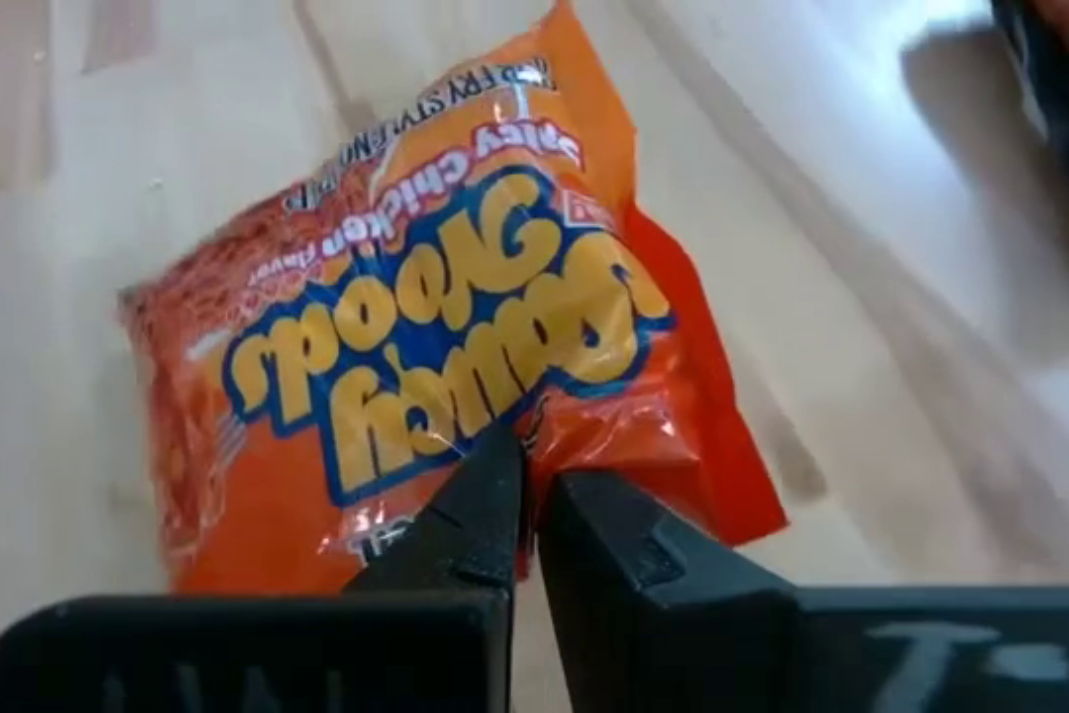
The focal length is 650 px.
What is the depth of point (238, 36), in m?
0.247
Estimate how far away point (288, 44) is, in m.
0.241
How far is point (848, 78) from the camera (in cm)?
20.2
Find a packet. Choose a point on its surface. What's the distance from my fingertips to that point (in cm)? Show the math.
Where the fingertips would meet: at (537, 466), depth: about 10.9 cm
Packet: at (444, 294), depth: about 11.7 cm
Ahead = object depth - fingertip depth = 11.7 - 10.9 = 0.8 cm
Right of the fingertips: about -1.6 cm
Down from the fingertips: about -3.0 cm
Distance = sqrt(ahead^2 + right^2 + down^2) = sqrt(0.8^2 + (-1.6)^2 + (-3.0)^2) = 3.5 cm
